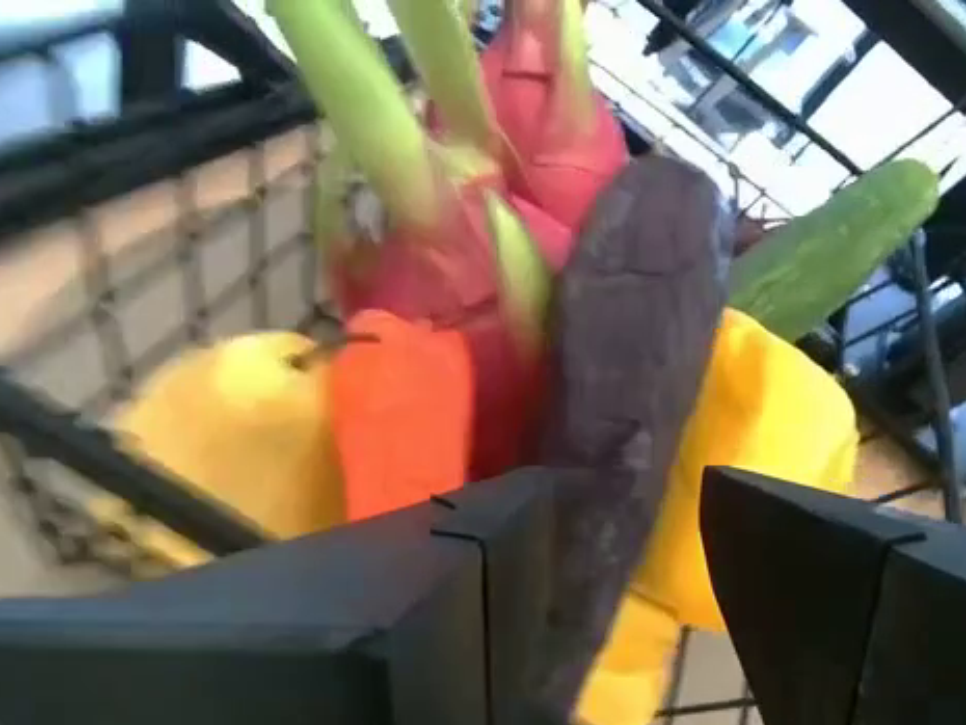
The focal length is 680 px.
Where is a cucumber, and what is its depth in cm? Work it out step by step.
Position in the image: (796, 277)
Edges: (810, 213), (865, 278)
Size in pixels = √((865 − 810)² + (278 − 213)²) = 85 px
True size ≈ 3.4 cm
Distance = focal length × true size ÷ size in pixels = 680 × 3.4 ÷ 85 = 27.2 cm
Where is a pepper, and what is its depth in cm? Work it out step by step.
Position in the image: (399, 372)
Edges: (331, 415), (470, 415)
Size in pixels = 470 − 331 = 139 px
True size ≈ 3.3 cm
Distance = focal length × true size ÷ size in pixels = 680 × 3.3 ÷ 139 = 16.1 cm
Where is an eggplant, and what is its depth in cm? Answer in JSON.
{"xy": [638, 293], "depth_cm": 16.3}
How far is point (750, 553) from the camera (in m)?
0.084
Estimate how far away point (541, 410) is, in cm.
16.8
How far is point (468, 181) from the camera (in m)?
0.174
